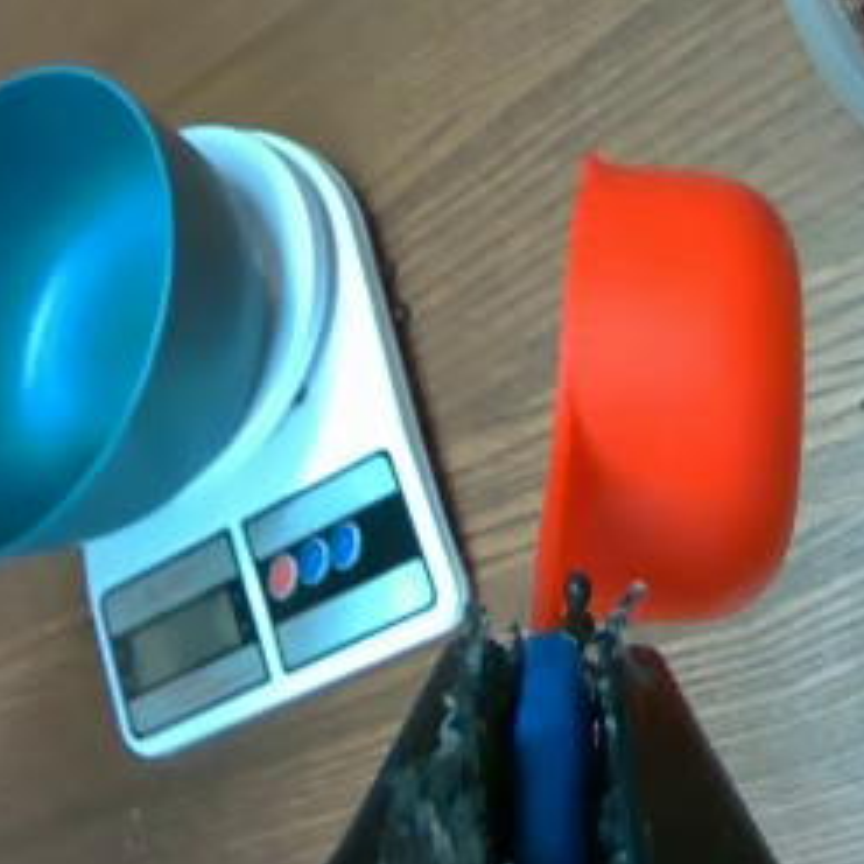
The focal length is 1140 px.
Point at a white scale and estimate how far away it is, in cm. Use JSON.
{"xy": [292, 575], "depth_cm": 39.0}
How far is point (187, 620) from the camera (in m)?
0.406
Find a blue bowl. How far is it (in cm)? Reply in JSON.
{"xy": [50, 348], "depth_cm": 44.1}
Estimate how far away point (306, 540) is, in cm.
38.9
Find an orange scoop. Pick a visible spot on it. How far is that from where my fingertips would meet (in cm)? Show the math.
Where the fingertips would meet: pixel (586, 702), depth ≈ 9.5 cm
Orange scoop: pixel (673, 494), depth ≈ 12.8 cm
Ahead = object depth - fingertip depth = 12.8 - 9.5 = 3.3 cm
Right of the fingertips ≈ 1.0 cm
Down from the fingertips ≈ -1.1 cm
Straight-line distance = √(ahead² + right² + down²) = √(3.3² + 1.0² + (-1.1)²) = 3.6 cm
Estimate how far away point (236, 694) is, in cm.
39.3
